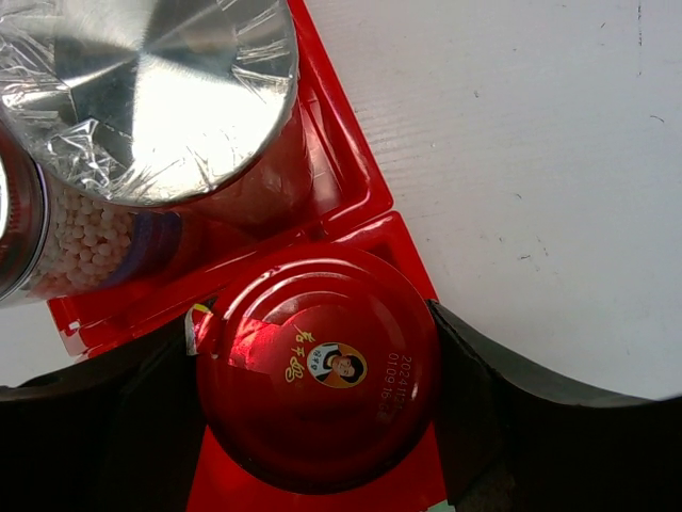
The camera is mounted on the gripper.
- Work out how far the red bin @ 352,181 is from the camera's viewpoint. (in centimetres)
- ~17.7 centimetres
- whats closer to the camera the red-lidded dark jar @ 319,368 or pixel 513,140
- The red-lidded dark jar @ 319,368
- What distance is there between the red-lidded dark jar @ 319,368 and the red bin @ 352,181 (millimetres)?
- ~97 millimetres
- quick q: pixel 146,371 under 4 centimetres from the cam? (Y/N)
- N
